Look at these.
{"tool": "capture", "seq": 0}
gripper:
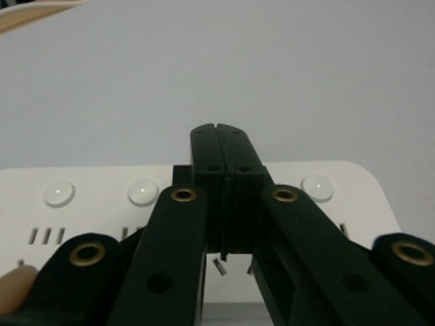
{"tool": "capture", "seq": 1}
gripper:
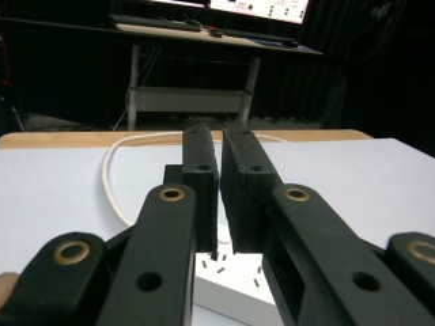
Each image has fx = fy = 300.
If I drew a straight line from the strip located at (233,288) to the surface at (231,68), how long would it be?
218.9 cm

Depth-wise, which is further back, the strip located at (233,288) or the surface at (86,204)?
the surface at (86,204)

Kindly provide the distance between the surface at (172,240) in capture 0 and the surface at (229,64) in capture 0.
22.9 cm

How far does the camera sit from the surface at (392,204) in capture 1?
44.7 cm

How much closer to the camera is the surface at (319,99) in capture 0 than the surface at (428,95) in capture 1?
100.0 cm

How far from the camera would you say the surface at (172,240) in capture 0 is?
6.1 cm

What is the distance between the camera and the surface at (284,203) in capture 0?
7.6 cm

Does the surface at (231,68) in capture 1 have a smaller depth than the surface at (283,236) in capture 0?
nope

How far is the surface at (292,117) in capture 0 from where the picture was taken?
22.5 cm

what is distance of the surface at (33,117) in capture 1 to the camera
188.1 cm

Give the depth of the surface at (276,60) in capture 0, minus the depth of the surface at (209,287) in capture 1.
4.0 cm

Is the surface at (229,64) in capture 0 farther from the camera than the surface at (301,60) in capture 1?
nope

